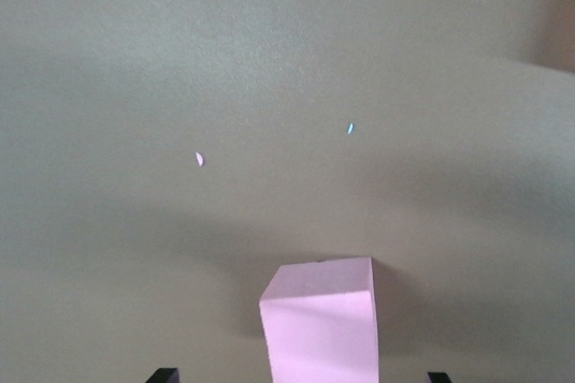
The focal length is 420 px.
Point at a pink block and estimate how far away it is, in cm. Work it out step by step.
Position in the image: (317, 306)
Edges: (264, 329), (376, 321)
Size in pixels = sqrt((376 - 264)^2 + (329 - 321)^2) = 112 px
Real size: about 6.3 cm
Depth = focal length * real size / size in pixels = 420 * 6.3 / 112 = 23.6 cm
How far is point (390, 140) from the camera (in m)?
0.26
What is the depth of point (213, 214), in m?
0.28
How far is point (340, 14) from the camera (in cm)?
24.2
